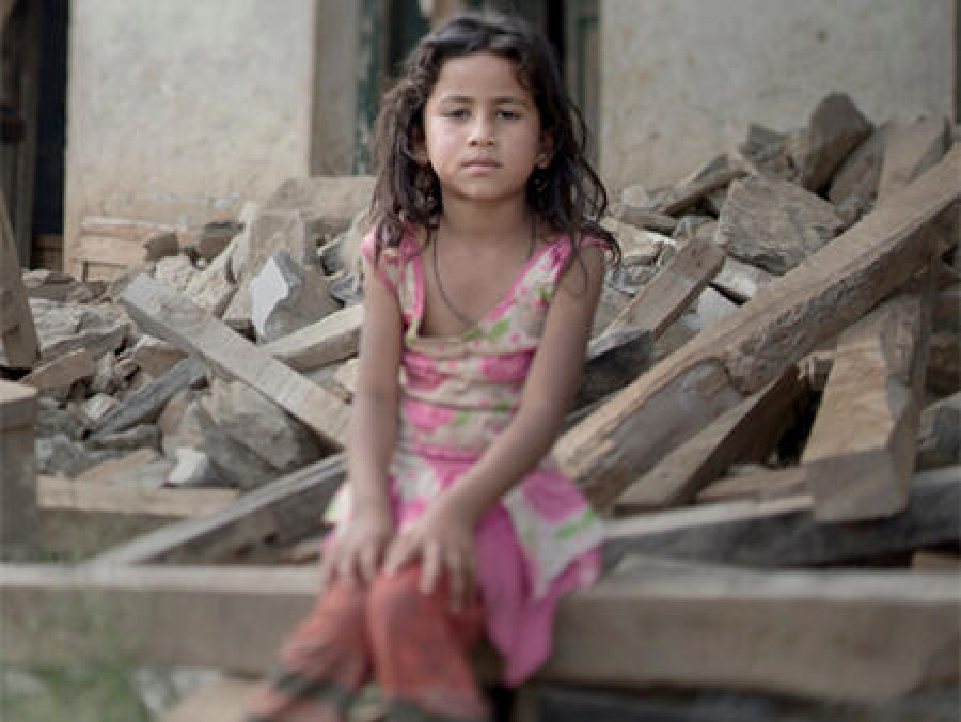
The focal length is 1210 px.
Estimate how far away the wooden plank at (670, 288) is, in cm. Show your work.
Opposite edges: (710, 239), (623, 331)
Real size: about 34.9 cm
Apparent size = sqrt((710 - 623)^2 + (331 - 239)^2) = 127 px
Depth = focal length * real size / apparent size = 1210 * 34.9 / 127 = 332.5 cm
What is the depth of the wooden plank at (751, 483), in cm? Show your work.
Opposite edges: (700, 492), (807, 485)
Real size: about 22.8 cm
Apparent size = sqrt((807 - 700)^2 + (492 - 485)^2) = 107 px
Depth = focal length * real size / apparent size = 1210 * 22.8 / 107 = 257.8 cm
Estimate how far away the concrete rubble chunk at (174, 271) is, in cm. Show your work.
Opposite edges: (154, 264), (186, 287)
Real size: about 17.3 cm
Apparent size = sqrt((186 - 154)^2 + (287 - 264)^2) = 39 px
Depth = focal length * real size / apparent size = 1210 * 17.3 / 39 = 536.7 cm
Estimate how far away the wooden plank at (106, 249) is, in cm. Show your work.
Opposite edges: (76, 247), (145, 255)
Real size: about 39.1 cm
Apparent size = sqrt((145 - 76)^2 + (255 - 247)^2) = 69 px
Depth = focal length * real size / apparent size = 1210 * 39.1 / 69 = 685.7 cm
